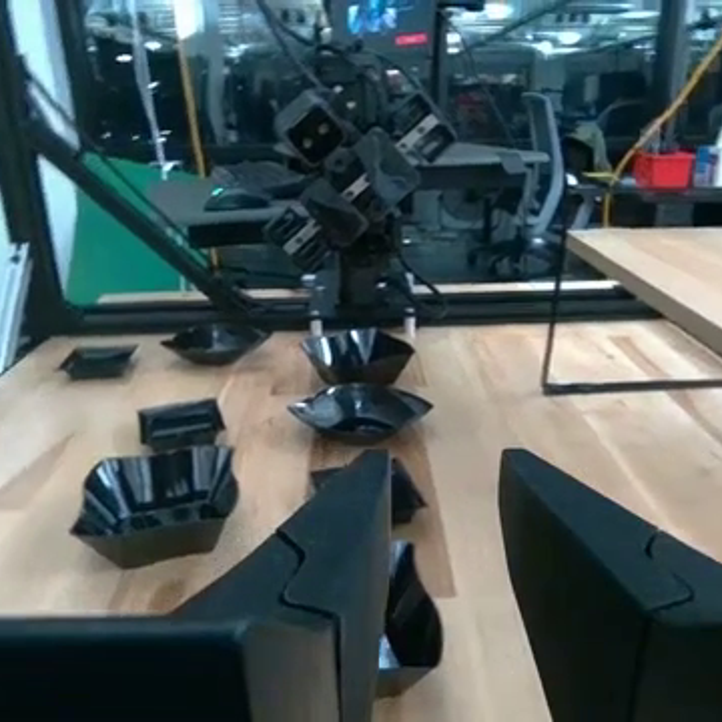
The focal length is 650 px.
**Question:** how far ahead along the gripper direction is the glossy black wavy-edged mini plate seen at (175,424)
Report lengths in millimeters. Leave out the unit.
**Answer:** 359

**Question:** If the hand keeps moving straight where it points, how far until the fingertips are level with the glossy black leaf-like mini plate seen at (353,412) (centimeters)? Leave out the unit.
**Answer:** 36.2

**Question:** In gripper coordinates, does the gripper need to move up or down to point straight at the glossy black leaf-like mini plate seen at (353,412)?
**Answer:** down

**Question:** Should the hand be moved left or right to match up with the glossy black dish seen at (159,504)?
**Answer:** left

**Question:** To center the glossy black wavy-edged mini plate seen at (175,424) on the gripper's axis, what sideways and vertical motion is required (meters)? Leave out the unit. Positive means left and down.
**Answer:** +0.180, +0.168

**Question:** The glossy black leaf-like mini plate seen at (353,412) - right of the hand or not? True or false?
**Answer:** false

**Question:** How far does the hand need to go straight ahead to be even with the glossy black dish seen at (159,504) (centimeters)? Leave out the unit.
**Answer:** 24.8

